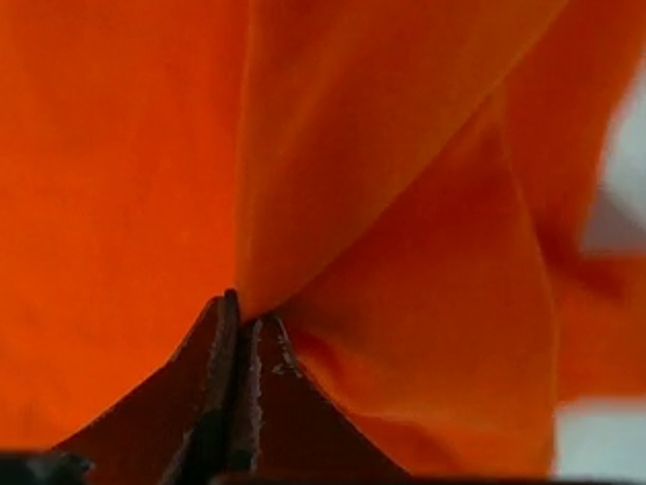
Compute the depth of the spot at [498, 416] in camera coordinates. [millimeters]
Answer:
It's about 229 mm away.
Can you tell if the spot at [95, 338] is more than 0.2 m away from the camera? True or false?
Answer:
true
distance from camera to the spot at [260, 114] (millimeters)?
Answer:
The depth is 196 mm.
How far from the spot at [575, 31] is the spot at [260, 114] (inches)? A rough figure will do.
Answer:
roughly 3 in
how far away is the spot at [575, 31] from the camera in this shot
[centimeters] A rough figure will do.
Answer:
Somewhere near 21 cm.
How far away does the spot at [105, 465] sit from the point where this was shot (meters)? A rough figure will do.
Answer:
It's roughly 0.08 m from the lens.
